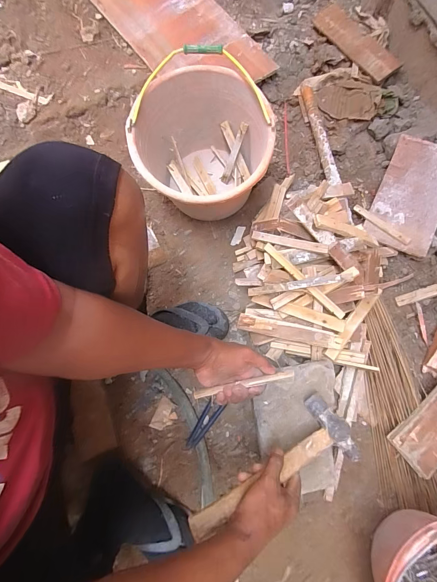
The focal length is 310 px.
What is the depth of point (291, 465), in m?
0.469
